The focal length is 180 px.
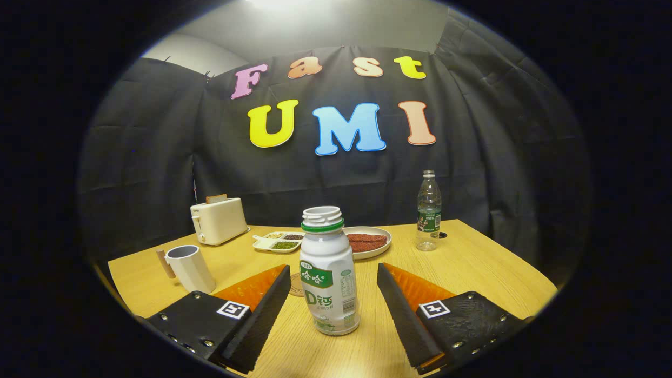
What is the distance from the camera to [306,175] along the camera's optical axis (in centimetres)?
86.0

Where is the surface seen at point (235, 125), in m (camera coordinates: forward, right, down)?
(0.930, -0.636, -0.474)

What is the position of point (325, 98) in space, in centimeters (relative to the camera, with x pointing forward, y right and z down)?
(84.4, -5.9, -56.2)

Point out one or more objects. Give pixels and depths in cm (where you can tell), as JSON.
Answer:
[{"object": "toaster", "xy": [219, 220], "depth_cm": 53.2}, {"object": "clear water bottle", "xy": [428, 211]}, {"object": "white cup", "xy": [189, 268]}, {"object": "plate", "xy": [379, 251], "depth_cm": 38.9}, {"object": "divided dish", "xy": [279, 241], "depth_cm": 50.8}, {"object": "round coaster", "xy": [297, 285], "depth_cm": 27.9}]

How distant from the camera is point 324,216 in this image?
14.5 cm

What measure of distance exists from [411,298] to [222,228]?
0.657 metres

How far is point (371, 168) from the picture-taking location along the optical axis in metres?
0.820

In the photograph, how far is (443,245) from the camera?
0.392m

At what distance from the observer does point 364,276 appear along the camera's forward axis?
0.307m

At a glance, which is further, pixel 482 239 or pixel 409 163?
pixel 409 163

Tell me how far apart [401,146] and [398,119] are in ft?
0.546

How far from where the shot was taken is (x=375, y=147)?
815 millimetres

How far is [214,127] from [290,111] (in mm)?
598

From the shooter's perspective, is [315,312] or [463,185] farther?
[463,185]

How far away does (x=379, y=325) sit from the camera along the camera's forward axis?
159mm

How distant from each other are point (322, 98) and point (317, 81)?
160 mm

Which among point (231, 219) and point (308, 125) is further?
point (308, 125)

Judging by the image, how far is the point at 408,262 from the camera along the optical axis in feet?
1.116
